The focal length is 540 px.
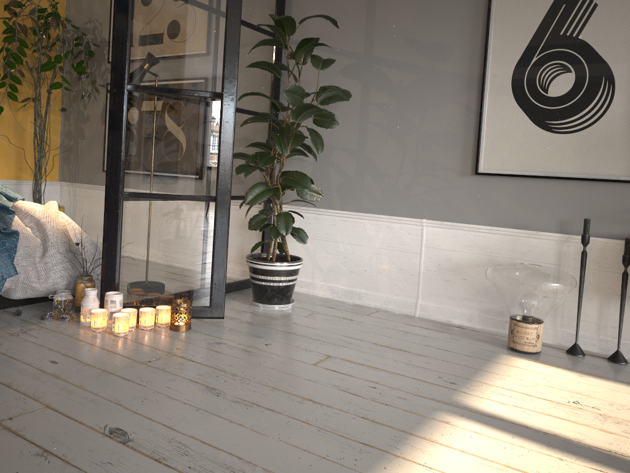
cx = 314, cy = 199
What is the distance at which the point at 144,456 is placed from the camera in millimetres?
1541

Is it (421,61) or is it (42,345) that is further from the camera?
(421,61)

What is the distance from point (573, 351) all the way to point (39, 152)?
4348mm

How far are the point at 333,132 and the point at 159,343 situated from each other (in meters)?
1.83

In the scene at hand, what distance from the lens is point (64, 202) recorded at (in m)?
5.38

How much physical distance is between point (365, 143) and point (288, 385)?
1859 millimetres

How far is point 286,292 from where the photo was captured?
3309mm

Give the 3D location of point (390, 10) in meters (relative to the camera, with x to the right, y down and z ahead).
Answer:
(0.48, -1.20, 3.46)

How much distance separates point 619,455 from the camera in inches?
68.1

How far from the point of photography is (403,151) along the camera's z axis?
11.2 ft

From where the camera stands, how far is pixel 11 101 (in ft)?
16.3

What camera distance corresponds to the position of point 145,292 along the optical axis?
114 inches

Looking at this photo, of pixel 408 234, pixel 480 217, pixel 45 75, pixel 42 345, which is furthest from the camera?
pixel 45 75

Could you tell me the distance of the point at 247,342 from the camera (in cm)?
263

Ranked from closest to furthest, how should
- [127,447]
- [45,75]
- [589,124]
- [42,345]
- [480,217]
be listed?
[127,447]
[42,345]
[589,124]
[480,217]
[45,75]

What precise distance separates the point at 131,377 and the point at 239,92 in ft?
6.72

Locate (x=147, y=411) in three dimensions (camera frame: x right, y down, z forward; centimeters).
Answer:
(-56, 71, 182)

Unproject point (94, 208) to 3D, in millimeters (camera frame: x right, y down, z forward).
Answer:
(-2074, 87, 5118)

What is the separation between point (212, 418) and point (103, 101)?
3975 millimetres

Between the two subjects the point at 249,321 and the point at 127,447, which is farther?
the point at 249,321

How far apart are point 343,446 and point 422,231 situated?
6.08 ft

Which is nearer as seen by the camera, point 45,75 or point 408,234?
point 408,234

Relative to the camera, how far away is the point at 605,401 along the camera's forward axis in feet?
7.09
